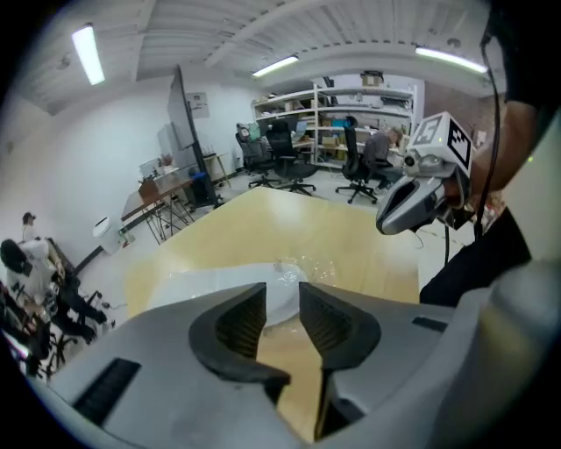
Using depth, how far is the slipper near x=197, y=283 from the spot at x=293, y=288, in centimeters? Best guess: 19.2 centimeters.
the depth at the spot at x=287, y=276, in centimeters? It's roughly 23.2 centimeters from the lens.
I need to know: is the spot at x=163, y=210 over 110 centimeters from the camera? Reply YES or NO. YES
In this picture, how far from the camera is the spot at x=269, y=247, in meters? I'd estimate 0.296 meters.
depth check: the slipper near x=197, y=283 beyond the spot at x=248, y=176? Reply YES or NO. NO
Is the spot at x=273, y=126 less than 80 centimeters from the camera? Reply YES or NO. NO
